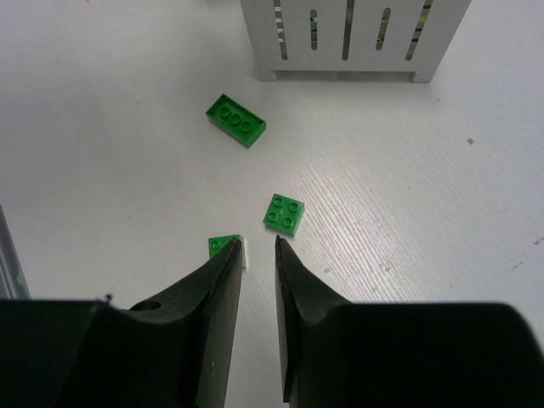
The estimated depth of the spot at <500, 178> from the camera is thirty-two centimetres.
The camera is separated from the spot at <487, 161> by thirty-three centimetres.
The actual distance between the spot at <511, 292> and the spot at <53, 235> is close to forty-seven centimetres.
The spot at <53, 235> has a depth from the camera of thirty-seven centimetres.
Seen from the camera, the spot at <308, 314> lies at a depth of seven centimetres.
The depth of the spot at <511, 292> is thirty centimetres.
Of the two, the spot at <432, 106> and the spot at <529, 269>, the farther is the spot at <432, 106>.
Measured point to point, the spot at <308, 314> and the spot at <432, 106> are thirty-five centimetres apart.
